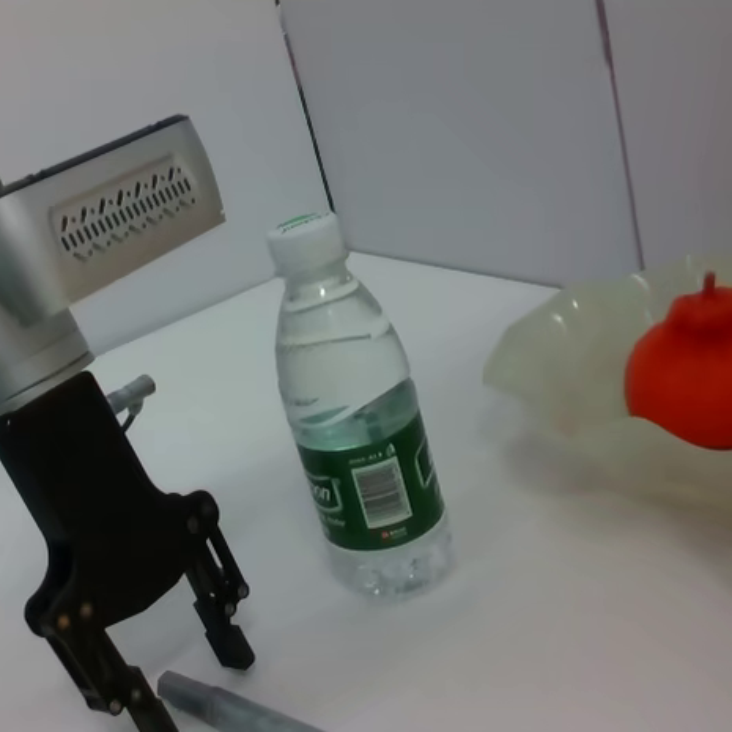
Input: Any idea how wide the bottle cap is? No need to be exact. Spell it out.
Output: thirty-one millimetres
